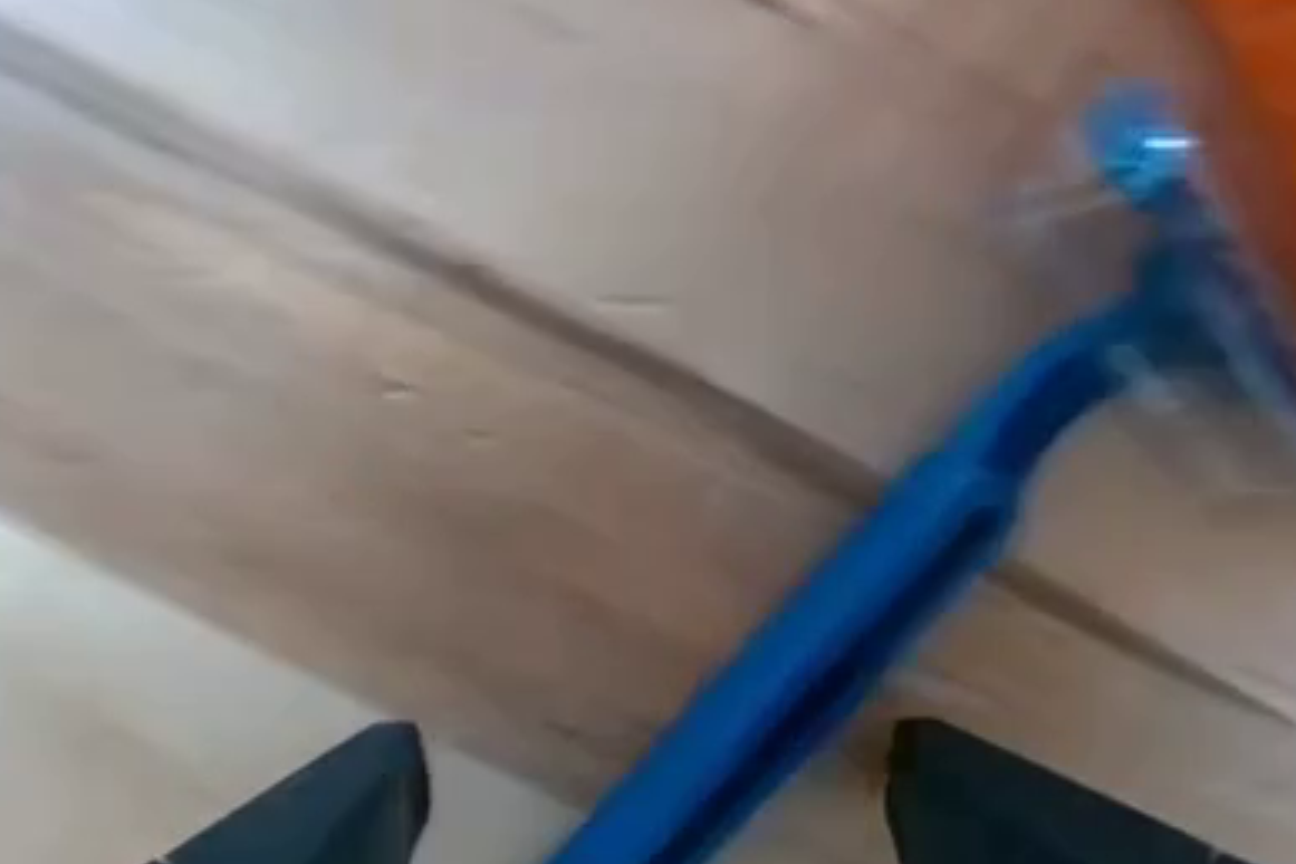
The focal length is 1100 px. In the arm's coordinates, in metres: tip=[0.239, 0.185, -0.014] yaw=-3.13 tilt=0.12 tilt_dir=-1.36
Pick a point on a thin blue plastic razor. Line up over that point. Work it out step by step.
Thin blue plastic razor: pixel (815, 694)
Spot straight below the gripper: (671, 761)
Gap right in the image ≈ 0.012 m
Gap up in the image ≈ 0.010 m
Image right, in the arm's axes = (cos(yaw), sin(yaw)) = (cos(-3.13), sin(-3.13)) = (-1.000, -0.012)
Image up, in the arm's axes = (-sin(yaw), cos(yaw)) = (0.012, -1.000)
Move = gap right × image right + gap up × image up = 0.012 × (-1.000, -0.012) + 0.010 × (0.012, -1.000) = (-0.012, -0.010) m
Goal = tip + move = (0.239, 0.185) + (-0.012, -0.010) = (0.227, 0.175) m
Length of the move = √((-0.012)² + (-0.010)²) = 0.016 m
Lined up before the move (within 0.02 m)? 0.016 < 0.02, so yes
